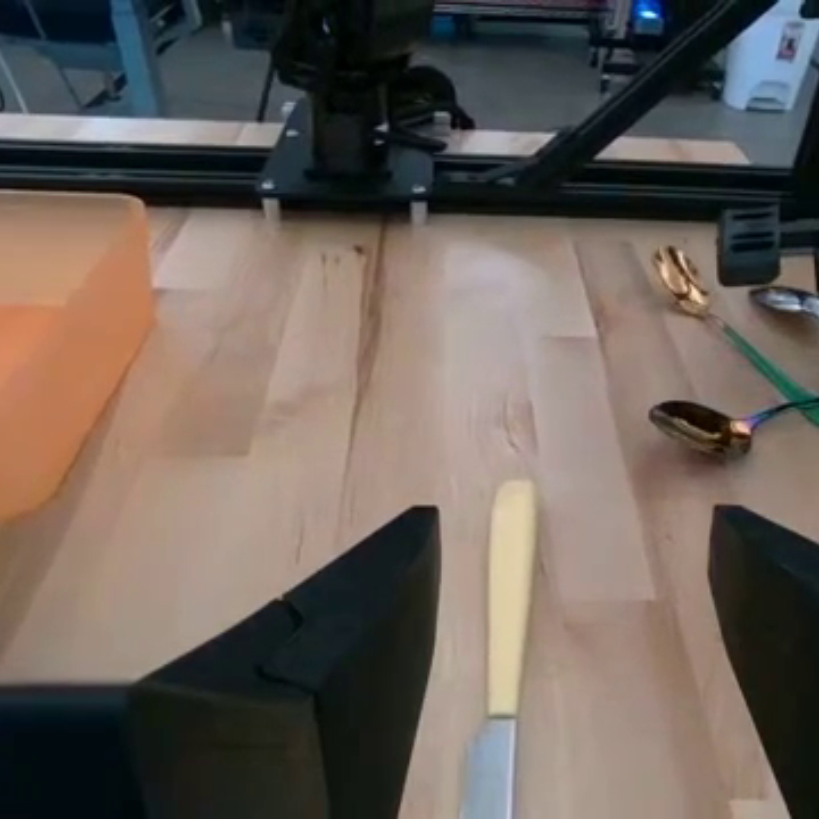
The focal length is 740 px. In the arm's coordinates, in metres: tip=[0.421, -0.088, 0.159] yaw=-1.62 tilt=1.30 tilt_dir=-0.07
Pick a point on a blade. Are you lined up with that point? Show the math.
Blade: pixel (483, 774)
Where the gripper would land if lowered vertically: below the picture
Offset right in the picture ≈ -0.007 m
Offset up in the picture ≈ 0.049 m
Picture right, in the arm's axes = (cos(yaw), sin(yaw)) = (cos(-1.62), sin(-1.62)) = (-0.049, -0.999)
Picture up, in the arm's axes = (-sin(yaw), cos(yaw)) = (0.999, -0.049)
Move = offset right × picture right + offset up × picture up = -0.007 × (-0.049, -0.999) + 0.049 × (0.999, -0.049) = (0.049, 0.005) m
Target = tip + move = (0.421, -0.088) + (0.049, 0.005) = (0.470, -0.083) m
Distance to move = √(0.049² + 0.005²) = 0.049 m
Lined up (within 0.02 m)? 0.049 ≥ 0.02, so no
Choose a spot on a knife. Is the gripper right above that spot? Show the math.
Knife: pixel (508, 519)
Where the gripper would land if lowered vertically: below the picture
Offset right in the picture ≈ -0.001 m
Offset up in the picture ≈ 0.151 m
Picture right, in the arm's axes = (cos(yaw), sin(yaw)) = (cos(-1.62), sin(-1.62)) = (-0.049, -0.999)
Picture up, in the arm's axes = (-sin(yaw), cos(yaw)) = (0.999, -0.049)
Move = offset right × picture right + offset up × picture up = -0.001 × (-0.049, -0.999) + 0.151 × (0.999, -0.049) = (0.151, -0.006) m
Target = tip + move = (0.421, -0.088) + (0.151, -0.006) = (0.572, -0.094) m
Distance to move = √(0.151² + (-0.006)²) = 0.151 m
Lined up (within 0.02 m)? 0.151 ≥ 0.02, so no
